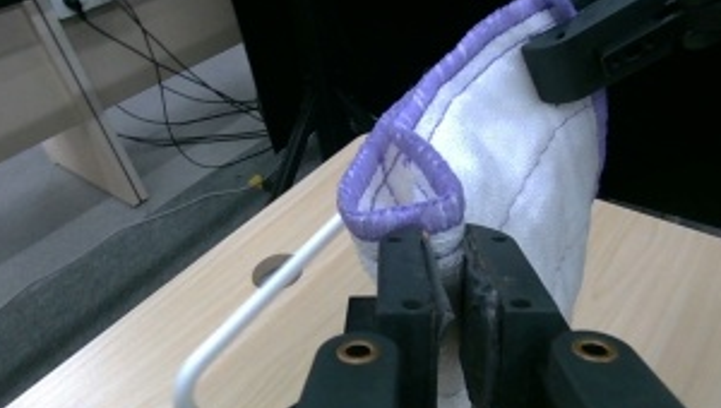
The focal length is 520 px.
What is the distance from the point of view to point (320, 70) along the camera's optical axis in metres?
1.442

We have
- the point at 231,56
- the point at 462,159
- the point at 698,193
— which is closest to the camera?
the point at 462,159

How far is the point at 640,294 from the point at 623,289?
0.014m

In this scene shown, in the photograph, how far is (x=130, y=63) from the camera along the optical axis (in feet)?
5.281

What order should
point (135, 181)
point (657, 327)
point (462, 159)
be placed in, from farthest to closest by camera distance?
point (135, 181) → point (657, 327) → point (462, 159)

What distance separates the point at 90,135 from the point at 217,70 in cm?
80.7

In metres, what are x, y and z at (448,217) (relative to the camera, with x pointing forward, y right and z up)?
(0.100, 0.017, -0.003)

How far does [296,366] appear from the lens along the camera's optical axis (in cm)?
41.8

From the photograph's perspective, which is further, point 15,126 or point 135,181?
point 135,181

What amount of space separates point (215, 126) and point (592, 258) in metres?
1.843

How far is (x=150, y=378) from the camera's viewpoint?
1.412 feet

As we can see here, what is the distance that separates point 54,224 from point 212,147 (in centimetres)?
56.5

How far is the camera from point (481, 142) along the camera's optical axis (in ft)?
0.454

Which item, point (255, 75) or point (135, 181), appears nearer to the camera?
point (255, 75)

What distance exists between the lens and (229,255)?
1.755 ft

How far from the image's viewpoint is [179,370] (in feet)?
1.418

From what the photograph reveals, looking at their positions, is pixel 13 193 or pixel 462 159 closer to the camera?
pixel 462 159

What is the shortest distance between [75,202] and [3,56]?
57.4 cm

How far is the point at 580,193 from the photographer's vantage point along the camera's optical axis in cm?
16.4

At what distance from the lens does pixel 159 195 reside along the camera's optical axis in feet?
5.830

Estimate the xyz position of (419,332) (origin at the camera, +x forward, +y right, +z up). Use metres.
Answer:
(0.072, 0.008, -0.018)

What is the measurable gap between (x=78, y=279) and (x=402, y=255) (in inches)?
64.49

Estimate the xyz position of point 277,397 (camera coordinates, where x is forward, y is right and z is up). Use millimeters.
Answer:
(398, -63, -149)
